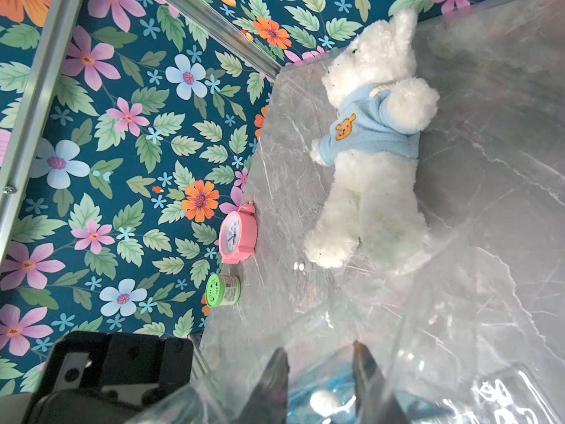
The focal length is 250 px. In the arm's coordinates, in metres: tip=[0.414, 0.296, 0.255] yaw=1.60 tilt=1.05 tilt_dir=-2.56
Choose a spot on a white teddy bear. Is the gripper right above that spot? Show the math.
White teddy bear: at (371, 103)
Going straight down, the gripper lands at: (472, 335)
Error right in the picture ≈ -0.036 m
Error up in the picture ≈ 0.234 m
Picture right, in the arm's axes = (cos(yaw), sin(yaw)) = (cos(1.60), sin(1.60)) = (-0.029, 1.000)
Picture up, in the arm's axes = (-sin(yaw), cos(yaw)) = (-1.000, -0.029)
Move = error right × picture right + error up × picture up = -0.036 × (-0.029, 1.000) + 0.234 × (-1.000, -0.029) = (-0.233, -0.043) m
New position = tip + move = (0.414, 0.296) + (-0.233, -0.043) = (0.181, 0.253) m
Distance to move = √((-0.233)² + (-0.043)²) = 0.237 m
Lined up (within 0.02 m)? 0.237 ≥ 0.02, so no
